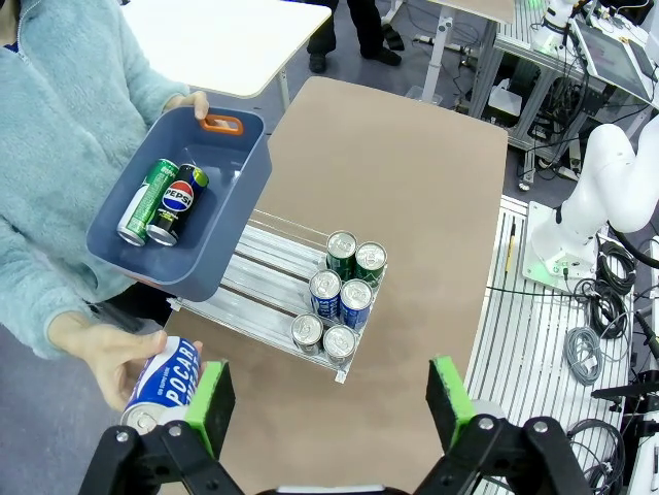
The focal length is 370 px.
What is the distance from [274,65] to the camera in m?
1.06

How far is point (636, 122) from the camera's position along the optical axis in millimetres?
1525

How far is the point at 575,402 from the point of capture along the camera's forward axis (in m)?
0.73

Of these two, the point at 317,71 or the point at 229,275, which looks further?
the point at 317,71

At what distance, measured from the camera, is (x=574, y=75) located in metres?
1.33

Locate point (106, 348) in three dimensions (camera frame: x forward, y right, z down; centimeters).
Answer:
(35.4, -25.1, 10.9)

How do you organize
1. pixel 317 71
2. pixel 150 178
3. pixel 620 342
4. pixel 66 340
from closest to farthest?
pixel 66 340, pixel 150 178, pixel 620 342, pixel 317 71

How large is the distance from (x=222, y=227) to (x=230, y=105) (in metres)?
2.07

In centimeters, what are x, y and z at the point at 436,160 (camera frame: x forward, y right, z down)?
(87.5, 25.9, -22.3)

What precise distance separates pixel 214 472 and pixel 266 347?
62.8 cm

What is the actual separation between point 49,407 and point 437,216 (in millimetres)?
1988

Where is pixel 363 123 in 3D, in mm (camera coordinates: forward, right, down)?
(928, 85, -331)

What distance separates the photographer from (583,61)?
1269 millimetres

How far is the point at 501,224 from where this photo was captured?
953 mm

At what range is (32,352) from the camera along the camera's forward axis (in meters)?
1.51

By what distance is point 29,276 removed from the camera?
1.263 ft

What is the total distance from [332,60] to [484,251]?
2.17 m

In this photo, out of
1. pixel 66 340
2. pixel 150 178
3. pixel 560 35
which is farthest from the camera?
pixel 560 35

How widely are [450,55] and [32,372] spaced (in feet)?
11.38

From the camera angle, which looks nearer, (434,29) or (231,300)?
(231,300)

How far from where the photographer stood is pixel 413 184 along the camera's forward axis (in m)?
0.84

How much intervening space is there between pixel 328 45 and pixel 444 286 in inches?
81.37

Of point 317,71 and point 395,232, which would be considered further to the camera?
point 317,71
